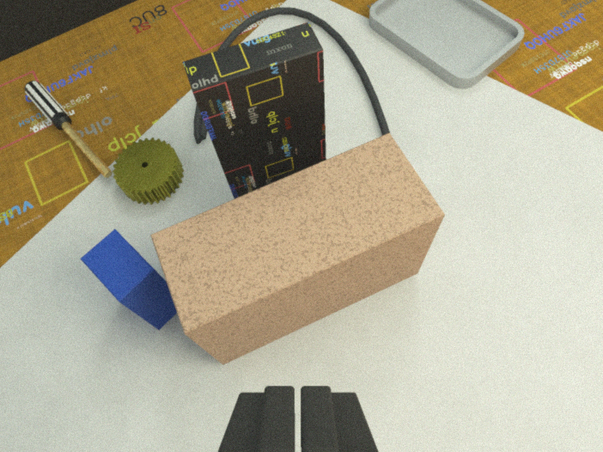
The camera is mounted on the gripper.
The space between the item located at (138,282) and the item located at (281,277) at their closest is 0.9cm.
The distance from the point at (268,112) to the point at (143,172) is 15.7cm.
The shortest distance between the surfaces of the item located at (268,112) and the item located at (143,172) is 5.2cm.
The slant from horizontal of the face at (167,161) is 0°.
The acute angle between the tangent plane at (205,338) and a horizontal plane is 90°.
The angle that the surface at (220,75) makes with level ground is 1°.
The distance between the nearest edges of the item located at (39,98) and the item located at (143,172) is 0.6cm.
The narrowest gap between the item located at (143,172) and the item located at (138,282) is 5.6cm.
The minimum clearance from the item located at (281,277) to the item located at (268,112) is 2.4cm.
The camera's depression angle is 65°.
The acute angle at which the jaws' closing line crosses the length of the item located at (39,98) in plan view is 48°.
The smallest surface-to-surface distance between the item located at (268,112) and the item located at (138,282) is 7.1cm.
